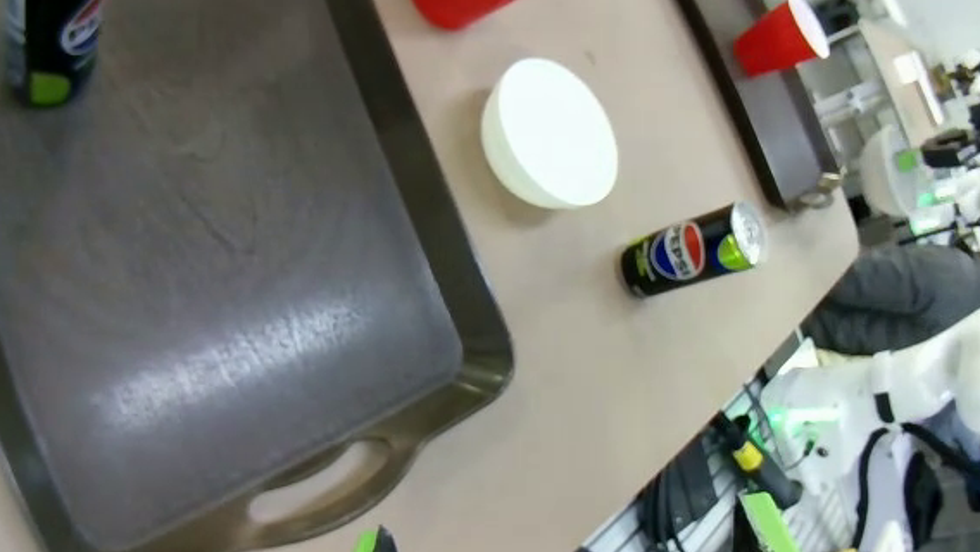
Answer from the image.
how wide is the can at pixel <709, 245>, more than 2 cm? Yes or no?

yes

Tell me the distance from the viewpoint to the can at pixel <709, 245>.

Depth: 43.8 cm.

